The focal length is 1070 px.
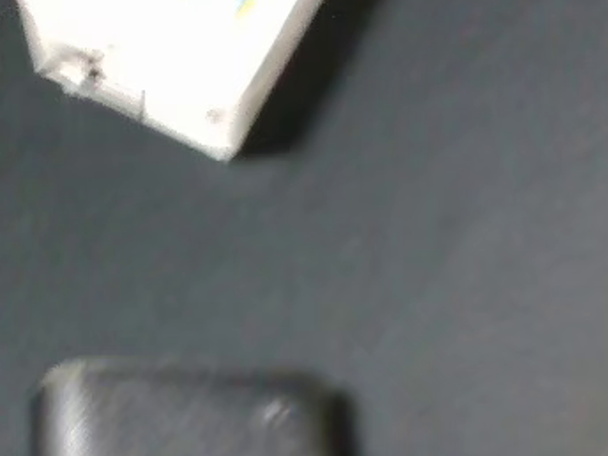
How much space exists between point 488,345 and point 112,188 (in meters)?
0.113

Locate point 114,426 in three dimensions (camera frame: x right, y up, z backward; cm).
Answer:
(-4.3, -4.5, -23.9)

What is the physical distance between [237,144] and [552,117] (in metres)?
0.093

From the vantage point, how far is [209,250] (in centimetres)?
29.7

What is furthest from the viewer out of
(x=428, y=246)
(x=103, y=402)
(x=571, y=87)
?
(x=571, y=87)

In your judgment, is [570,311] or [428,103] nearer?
[570,311]

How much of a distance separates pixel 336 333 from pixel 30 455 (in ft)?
0.289

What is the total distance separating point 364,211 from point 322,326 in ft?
0.119

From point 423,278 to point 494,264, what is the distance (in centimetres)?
2.0

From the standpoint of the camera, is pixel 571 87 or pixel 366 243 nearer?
pixel 366 243

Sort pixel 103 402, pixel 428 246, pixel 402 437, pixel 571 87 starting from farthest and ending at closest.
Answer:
1. pixel 571 87
2. pixel 428 246
3. pixel 402 437
4. pixel 103 402

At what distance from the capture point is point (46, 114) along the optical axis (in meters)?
0.309

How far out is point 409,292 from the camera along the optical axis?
0.974 ft

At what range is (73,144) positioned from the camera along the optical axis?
1.005 feet

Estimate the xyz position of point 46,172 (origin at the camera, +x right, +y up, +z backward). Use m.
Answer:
(-0.073, 0.016, -0.302)

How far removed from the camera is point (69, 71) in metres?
0.304

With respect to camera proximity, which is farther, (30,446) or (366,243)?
(366,243)

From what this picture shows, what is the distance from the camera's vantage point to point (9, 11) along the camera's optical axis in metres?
0.321

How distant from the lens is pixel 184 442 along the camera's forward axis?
0.793ft

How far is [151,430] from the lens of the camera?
0.792 feet

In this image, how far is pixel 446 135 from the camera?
0.316 metres

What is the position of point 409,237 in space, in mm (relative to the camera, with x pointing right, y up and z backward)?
(29, -3, -303)
